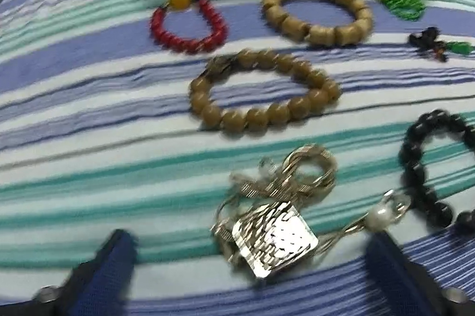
Input: How is the silver lattice pendant positioned relative to the camera? Give its x, y, z in inches, where the axes are x right, y up, z backward.
Output: [0.3, -1.3, -4.3]
